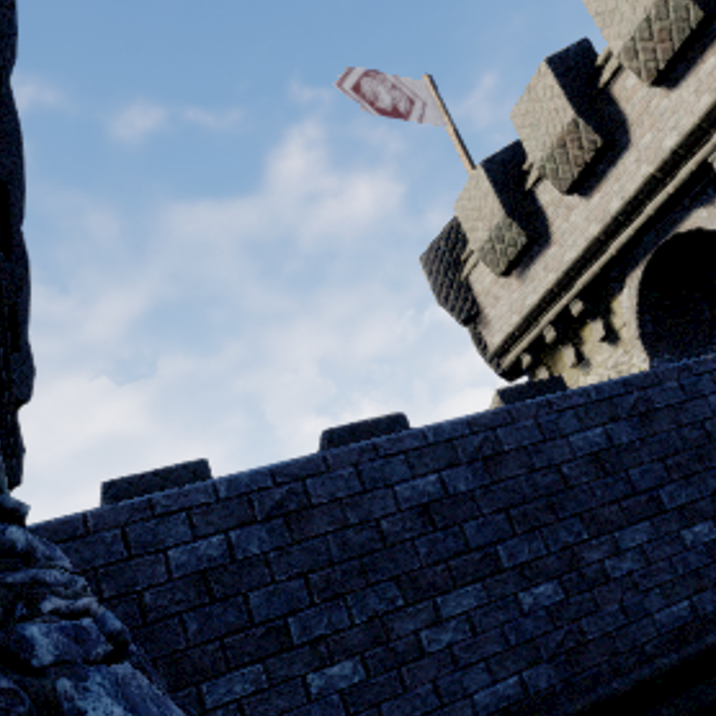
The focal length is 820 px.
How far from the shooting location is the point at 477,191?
50.3ft

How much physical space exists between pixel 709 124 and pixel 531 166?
160 inches

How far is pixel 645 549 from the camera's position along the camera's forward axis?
7.37 metres

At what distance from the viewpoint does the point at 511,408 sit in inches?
302

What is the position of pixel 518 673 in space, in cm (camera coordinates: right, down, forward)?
(129, 247, 651)

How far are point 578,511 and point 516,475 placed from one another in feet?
2.14

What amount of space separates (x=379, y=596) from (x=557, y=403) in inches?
104

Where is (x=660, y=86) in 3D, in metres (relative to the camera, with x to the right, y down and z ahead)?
(4.42, -3.96, 11.51)

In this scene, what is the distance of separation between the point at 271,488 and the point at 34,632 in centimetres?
319

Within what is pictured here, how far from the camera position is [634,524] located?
24.5 ft

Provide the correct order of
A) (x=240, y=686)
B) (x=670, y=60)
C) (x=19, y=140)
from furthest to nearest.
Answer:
(x=670, y=60)
(x=19, y=140)
(x=240, y=686)

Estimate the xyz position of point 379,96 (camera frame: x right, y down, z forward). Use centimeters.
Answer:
(54, -572, 1774)

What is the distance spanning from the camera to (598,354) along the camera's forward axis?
573 inches

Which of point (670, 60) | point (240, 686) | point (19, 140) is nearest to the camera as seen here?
point (240, 686)

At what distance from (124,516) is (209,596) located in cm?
86

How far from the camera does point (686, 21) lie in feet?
34.7

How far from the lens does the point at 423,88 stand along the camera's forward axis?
18.8 metres

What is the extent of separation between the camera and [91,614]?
405 centimetres

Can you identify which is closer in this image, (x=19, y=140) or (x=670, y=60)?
(x=19, y=140)

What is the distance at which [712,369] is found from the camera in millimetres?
8681

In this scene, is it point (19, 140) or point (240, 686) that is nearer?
point (240, 686)

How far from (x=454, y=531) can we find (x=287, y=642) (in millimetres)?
1657
